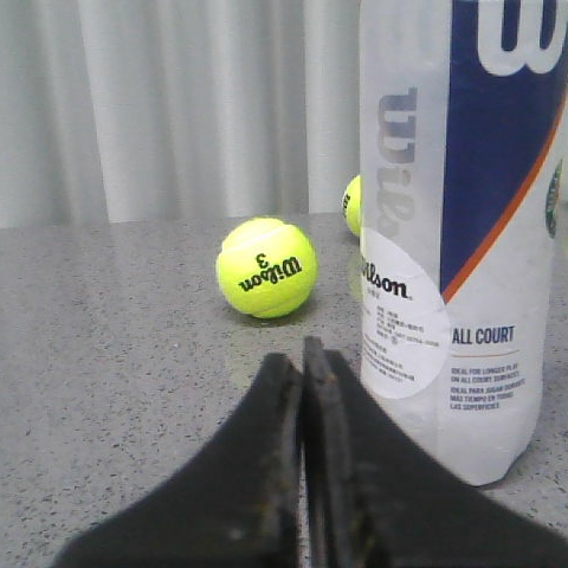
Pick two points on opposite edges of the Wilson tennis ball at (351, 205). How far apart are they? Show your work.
True size ~ 4.5 cm
Endpoints: (351, 181), (351, 230)
Apparent size = 230 - 181 = 49 px
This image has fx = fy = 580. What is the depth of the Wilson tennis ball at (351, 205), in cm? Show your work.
Depth = focal length * true size / apparent size = 580 * 4.5 / 49 = 53.3 cm
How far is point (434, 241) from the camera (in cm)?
20.2
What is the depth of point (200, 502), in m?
0.066
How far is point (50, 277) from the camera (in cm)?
50.0
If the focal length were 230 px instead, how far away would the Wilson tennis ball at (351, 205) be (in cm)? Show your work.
Depth = focal length * true size / apparent size = 230 * 4.5 / 49 = 21.1 cm
